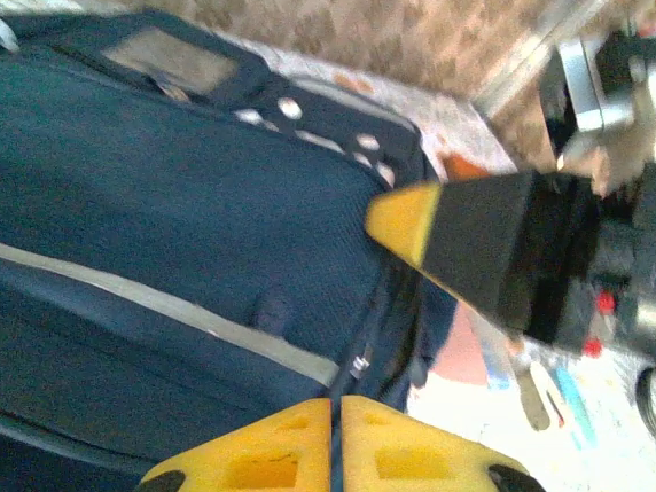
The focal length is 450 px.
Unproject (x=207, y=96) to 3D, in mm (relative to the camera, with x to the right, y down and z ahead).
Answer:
(-82, -101, 305)

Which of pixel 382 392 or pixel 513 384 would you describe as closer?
pixel 382 392

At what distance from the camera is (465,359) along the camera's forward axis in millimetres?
378

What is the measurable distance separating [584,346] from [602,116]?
0.305 ft

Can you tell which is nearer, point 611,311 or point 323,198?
point 611,311

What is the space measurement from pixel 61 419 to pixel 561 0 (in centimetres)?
91.2

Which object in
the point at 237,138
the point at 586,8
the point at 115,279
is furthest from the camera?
the point at 586,8

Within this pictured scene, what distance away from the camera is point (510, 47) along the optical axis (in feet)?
2.667

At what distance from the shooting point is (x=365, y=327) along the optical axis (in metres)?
0.178

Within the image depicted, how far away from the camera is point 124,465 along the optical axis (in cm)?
13.6

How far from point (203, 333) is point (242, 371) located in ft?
0.064

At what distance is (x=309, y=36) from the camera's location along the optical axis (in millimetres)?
621

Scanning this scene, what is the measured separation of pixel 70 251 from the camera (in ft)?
0.552

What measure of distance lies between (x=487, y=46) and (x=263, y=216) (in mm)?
750

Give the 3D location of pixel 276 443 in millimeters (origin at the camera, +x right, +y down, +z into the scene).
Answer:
(-8, 32, 71)

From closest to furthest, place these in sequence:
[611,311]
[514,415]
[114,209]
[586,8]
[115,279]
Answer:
[611,311]
[115,279]
[114,209]
[514,415]
[586,8]

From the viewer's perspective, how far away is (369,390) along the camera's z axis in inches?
6.92

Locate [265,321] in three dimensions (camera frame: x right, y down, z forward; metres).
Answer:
(-0.023, 0.028, 0.165)

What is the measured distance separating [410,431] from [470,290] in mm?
102

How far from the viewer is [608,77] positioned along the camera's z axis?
17.2 centimetres

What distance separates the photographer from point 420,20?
26.71 inches

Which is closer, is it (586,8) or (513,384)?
(513,384)

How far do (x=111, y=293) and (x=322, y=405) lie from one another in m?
0.107
